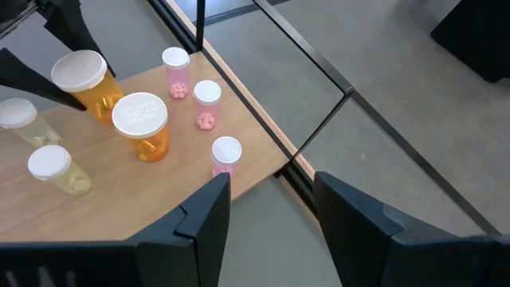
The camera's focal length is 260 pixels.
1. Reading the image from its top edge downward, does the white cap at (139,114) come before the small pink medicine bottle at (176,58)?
no
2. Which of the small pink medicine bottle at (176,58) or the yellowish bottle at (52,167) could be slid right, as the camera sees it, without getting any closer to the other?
the small pink medicine bottle
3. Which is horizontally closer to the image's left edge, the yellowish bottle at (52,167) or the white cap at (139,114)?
the yellowish bottle
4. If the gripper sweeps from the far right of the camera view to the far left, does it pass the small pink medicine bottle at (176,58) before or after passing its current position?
after
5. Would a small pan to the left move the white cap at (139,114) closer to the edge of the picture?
no
